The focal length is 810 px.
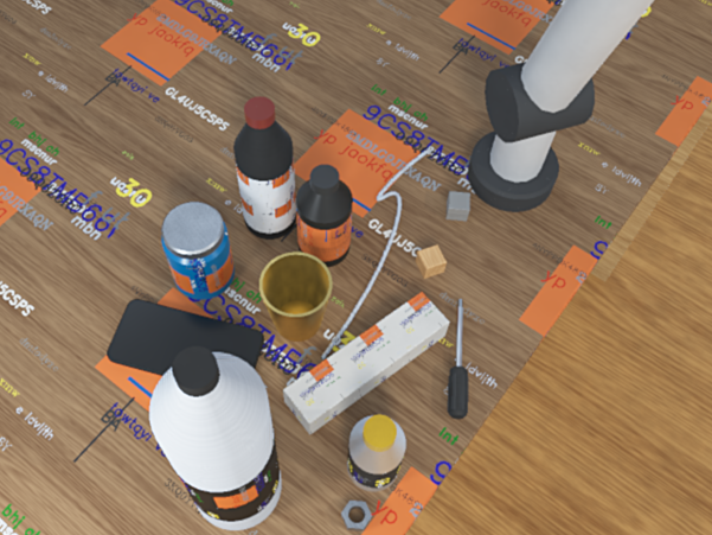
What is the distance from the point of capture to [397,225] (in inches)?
37.43

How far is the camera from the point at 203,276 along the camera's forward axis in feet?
2.776

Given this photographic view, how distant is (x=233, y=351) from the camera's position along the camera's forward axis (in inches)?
33.84

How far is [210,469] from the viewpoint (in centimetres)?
58.4

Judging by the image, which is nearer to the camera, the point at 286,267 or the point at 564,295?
the point at 286,267

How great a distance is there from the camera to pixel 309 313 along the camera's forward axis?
79.9cm

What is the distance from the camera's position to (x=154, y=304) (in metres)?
0.883

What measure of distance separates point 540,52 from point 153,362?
0.500 metres

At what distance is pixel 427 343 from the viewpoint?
33.90 inches

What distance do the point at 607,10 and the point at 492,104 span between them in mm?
224

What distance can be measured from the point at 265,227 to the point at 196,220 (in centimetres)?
10.9

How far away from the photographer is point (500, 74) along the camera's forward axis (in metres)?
0.835

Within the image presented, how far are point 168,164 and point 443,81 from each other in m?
0.373

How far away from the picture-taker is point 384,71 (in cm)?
106.8

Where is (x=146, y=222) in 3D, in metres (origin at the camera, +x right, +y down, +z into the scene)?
(-0.247, -0.053, 0.943)

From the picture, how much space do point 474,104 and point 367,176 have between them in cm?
17.9

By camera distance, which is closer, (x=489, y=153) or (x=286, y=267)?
(x=286, y=267)

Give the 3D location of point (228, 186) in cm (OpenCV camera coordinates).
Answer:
(-15.5, -9.7, 97.1)

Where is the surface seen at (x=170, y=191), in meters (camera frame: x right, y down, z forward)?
(-0.224, -0.091, 0.965)

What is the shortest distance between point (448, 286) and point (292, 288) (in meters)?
0.178
